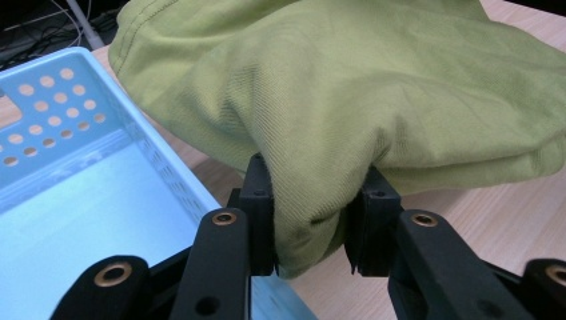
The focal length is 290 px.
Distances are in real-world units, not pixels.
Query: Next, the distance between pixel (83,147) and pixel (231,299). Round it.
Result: approx. 29cm
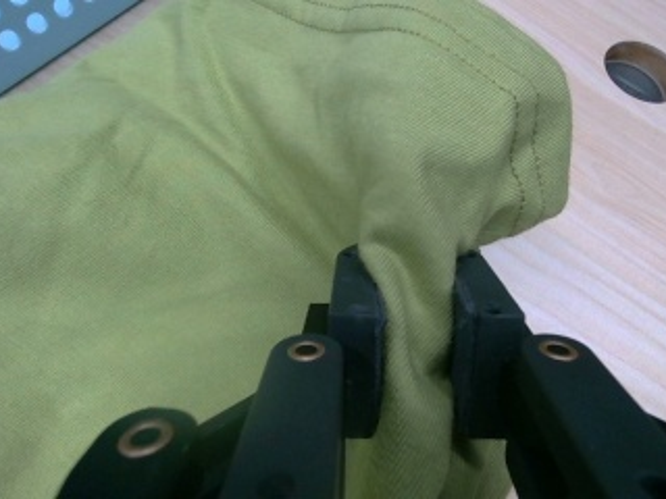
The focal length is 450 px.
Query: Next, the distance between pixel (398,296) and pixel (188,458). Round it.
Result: approx. 4cm
